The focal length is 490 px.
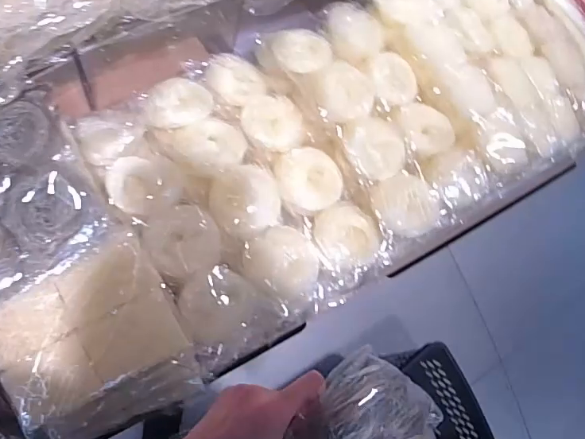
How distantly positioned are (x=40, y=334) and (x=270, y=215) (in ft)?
1.070

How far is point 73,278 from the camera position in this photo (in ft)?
1.775

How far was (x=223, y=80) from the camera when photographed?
0.699m

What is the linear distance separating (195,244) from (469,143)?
0.441m

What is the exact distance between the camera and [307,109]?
70.8cm

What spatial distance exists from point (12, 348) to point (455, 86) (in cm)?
73.8

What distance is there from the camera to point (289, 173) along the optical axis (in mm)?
678

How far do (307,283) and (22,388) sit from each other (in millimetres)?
385

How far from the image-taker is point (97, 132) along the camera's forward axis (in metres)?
0.631

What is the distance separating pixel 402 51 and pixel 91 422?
28.73 inches

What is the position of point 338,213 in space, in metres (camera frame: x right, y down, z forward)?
(0.064, -0.010, 0.679)

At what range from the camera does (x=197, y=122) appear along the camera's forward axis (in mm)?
668

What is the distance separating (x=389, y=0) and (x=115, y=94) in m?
0.478

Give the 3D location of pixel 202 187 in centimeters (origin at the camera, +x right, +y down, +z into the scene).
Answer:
(-11.5, -4.2, 63.2)

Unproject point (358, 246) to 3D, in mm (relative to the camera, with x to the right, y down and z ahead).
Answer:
(90, 35, 667)

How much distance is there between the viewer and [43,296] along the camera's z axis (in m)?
0.522

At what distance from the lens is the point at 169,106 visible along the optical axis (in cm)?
65.5

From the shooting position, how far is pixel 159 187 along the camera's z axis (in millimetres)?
620
